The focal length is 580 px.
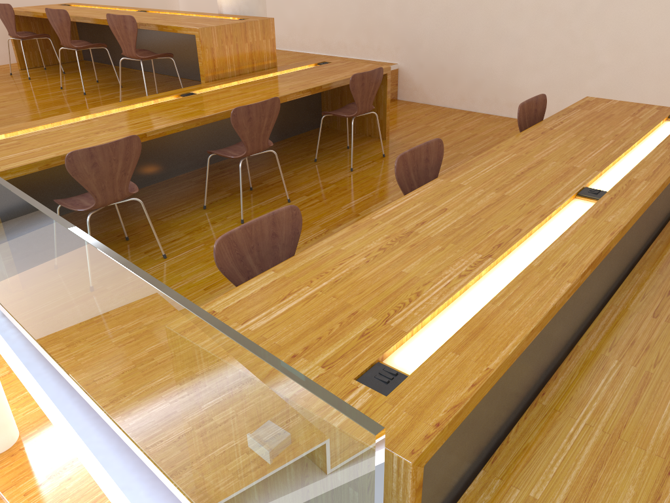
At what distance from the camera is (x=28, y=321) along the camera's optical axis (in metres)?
2.47

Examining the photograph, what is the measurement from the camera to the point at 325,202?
380 cm

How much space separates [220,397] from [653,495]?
3.49 feet

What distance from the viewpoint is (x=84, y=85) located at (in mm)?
5441

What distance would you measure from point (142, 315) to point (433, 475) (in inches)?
32.2

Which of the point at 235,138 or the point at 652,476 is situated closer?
the point at 652,476

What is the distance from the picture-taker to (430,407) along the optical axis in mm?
1238

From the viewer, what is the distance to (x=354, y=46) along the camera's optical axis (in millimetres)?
6404

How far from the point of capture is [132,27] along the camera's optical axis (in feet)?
14.0

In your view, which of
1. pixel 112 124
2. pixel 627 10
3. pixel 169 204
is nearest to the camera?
pixel 112 124

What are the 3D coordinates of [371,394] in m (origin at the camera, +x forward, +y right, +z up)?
(1.28, 0.08, -0.31)

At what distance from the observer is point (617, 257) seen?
2129 millimetres

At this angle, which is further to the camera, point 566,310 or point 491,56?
point 491,56

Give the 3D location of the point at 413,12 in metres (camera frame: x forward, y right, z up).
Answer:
(5.79, 0.79, 2.39)

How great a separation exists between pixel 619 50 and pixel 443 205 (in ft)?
11.5

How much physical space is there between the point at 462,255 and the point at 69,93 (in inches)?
178

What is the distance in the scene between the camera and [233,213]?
3.66 meters

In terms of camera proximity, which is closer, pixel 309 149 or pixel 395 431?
pixel 395 431

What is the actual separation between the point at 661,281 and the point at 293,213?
146 cm

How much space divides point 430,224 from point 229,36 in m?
3.00

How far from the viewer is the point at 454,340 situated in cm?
144

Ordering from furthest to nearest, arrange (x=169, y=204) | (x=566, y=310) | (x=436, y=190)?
(x=169, y=204), (x=436, y=190), (x=566, y=310)

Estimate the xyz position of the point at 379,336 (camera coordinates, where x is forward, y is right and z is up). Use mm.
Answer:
(1465, 112, -216)
